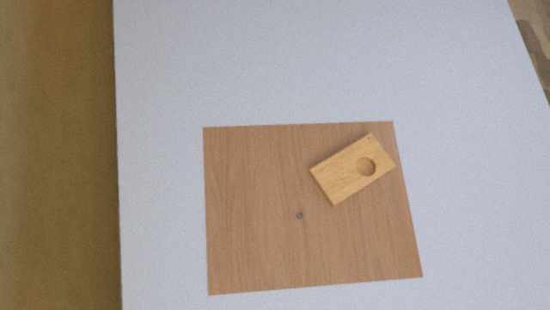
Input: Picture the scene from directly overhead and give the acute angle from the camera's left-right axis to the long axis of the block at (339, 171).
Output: 33°.
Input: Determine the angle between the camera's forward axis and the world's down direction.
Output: 21°.
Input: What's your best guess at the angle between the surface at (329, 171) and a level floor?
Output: 0°.
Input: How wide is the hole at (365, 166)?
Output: 5 centimetres.
